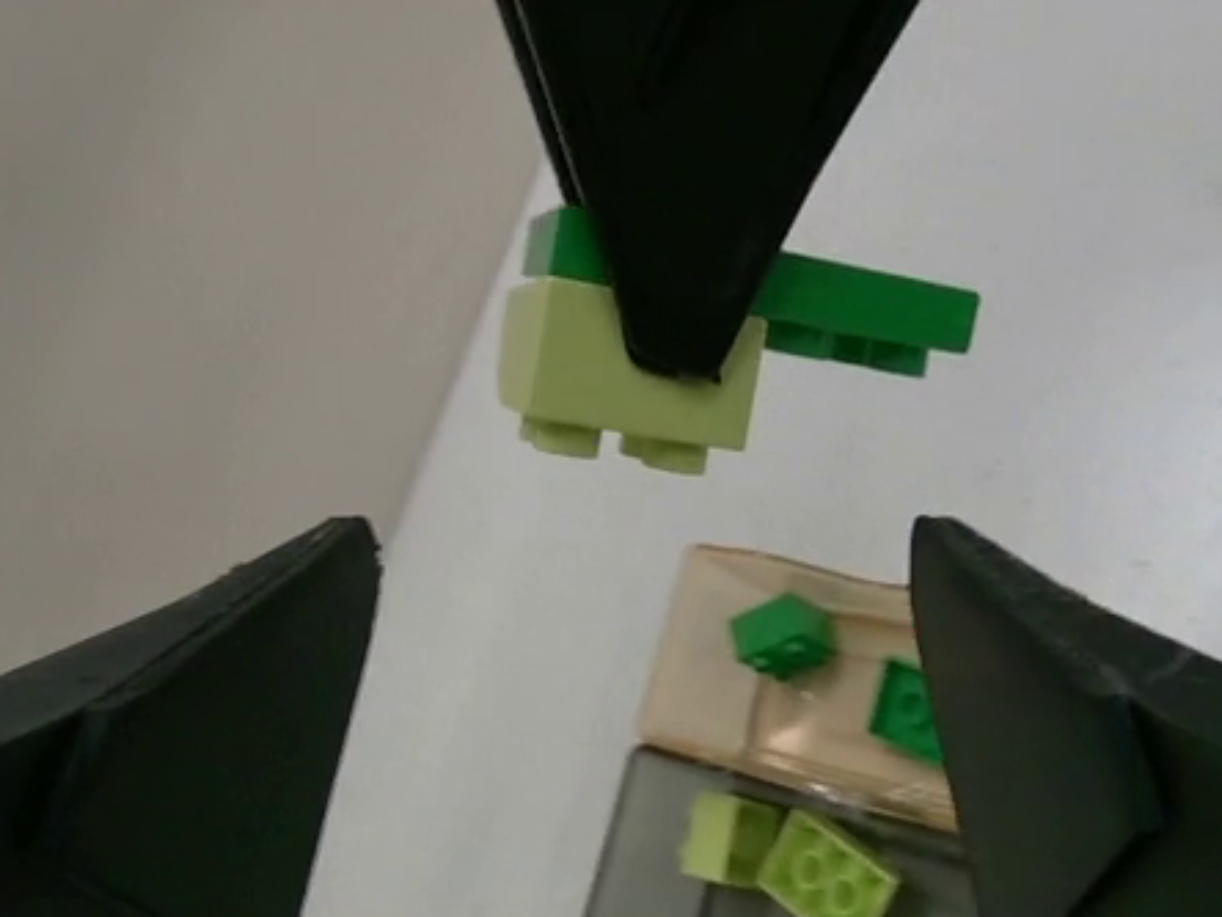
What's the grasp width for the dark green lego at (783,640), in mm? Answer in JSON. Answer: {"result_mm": 39}
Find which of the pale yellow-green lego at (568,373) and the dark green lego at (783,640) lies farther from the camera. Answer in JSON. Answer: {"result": "dark green lego"}
